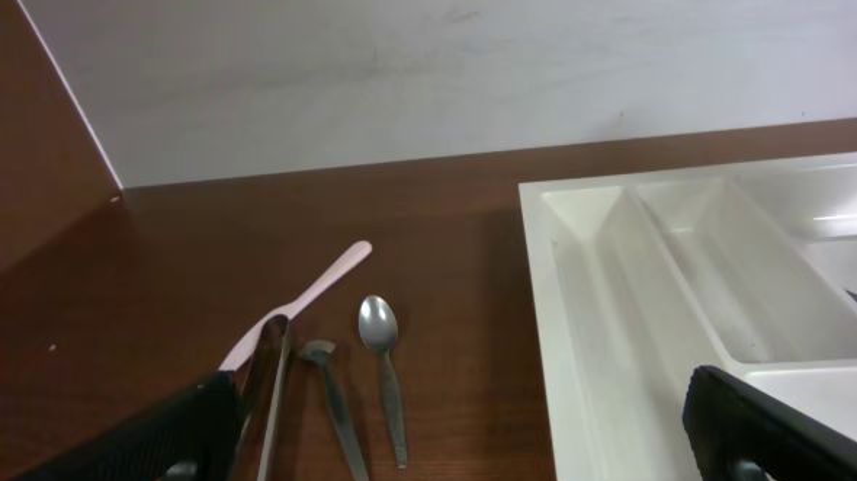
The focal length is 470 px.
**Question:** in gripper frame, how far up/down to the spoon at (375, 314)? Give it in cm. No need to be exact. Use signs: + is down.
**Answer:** 13

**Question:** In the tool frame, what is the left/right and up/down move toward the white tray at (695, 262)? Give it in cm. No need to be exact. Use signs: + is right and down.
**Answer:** [19, 12]

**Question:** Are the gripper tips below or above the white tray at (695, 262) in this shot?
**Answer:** below

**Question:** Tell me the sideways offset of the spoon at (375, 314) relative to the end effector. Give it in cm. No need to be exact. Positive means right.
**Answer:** -6

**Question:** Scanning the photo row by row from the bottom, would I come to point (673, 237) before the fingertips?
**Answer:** no

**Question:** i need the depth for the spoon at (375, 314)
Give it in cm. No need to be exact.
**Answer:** 33

